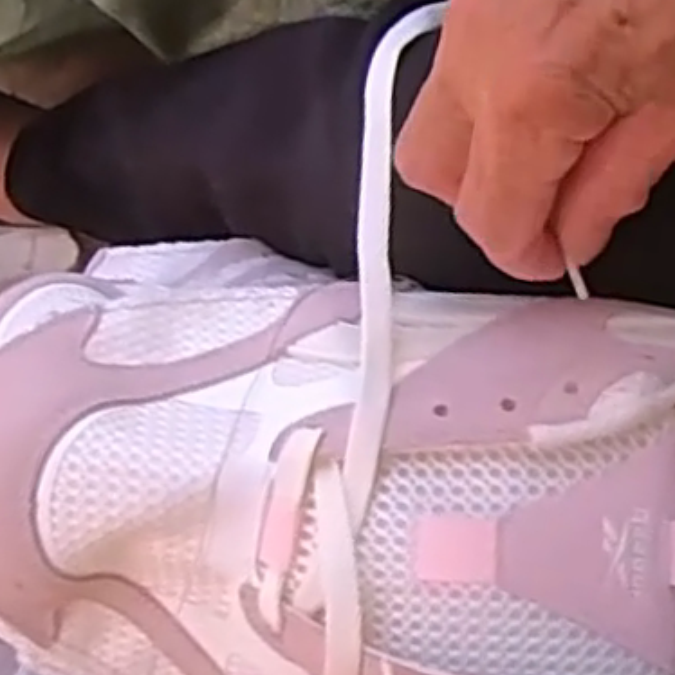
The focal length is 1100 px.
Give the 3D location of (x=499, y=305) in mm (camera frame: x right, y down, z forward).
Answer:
(46, -9, 313)

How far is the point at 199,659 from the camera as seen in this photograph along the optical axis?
12.39 inches

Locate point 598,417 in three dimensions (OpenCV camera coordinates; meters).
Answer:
(0.064, 0.020, 0.270)

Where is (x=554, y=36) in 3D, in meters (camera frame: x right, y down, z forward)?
(0.046, -0.064, 0.227)

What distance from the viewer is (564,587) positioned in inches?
10.72

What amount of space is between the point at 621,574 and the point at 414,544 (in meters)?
0.051

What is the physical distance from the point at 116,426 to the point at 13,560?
0.045m

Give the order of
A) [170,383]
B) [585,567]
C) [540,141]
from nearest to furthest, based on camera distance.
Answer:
[540,141] → [585,567] → [170,383]

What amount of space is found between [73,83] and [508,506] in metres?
0.556

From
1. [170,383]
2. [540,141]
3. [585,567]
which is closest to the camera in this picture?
[540,141]

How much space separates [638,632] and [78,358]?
0.517ft

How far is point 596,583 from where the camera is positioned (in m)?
0.272

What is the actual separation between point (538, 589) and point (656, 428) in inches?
1.96

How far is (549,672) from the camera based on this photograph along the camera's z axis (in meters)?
0.273

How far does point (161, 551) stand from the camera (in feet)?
0.963

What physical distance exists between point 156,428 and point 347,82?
0.432ft

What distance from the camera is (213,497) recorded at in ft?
0.940

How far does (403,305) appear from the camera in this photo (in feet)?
1.050

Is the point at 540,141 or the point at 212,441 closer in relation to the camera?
the point at 540,141

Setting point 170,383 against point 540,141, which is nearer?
point 540,141

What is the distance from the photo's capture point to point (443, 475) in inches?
11.05

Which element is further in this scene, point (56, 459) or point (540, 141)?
point (56, 459)

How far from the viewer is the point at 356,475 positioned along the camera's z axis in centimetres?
27.9
